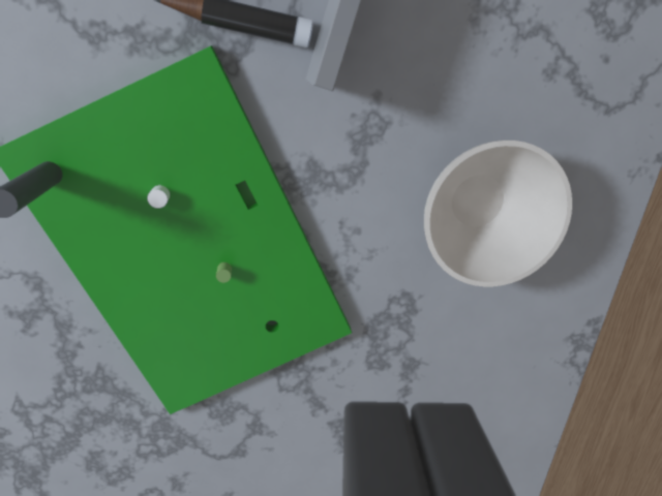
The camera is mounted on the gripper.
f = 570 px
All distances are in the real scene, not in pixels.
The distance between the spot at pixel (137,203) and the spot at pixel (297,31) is 13.8 centimeters.
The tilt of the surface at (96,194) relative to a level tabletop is 0°.
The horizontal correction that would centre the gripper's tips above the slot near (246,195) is 4.1 centimeters.
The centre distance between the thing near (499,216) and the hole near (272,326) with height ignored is 16.1 centimeters.
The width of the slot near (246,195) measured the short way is 0.7 centimeters.
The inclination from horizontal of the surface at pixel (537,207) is 52°.
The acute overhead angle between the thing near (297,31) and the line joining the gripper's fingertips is 11°.
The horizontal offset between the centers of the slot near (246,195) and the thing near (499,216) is 15.2 centimeters.
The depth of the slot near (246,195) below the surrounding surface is 0.7 centimeters.
